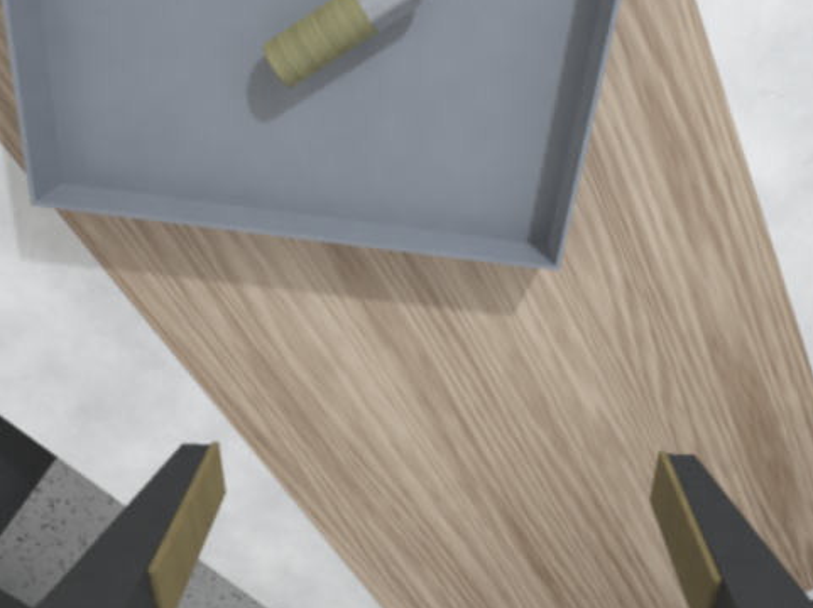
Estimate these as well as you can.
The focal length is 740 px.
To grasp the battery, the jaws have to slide left.
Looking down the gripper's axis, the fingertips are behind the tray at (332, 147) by 0.248 metres.
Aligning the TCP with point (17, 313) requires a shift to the left.
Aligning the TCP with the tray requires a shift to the left.
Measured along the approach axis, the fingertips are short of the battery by 0.226 metres.
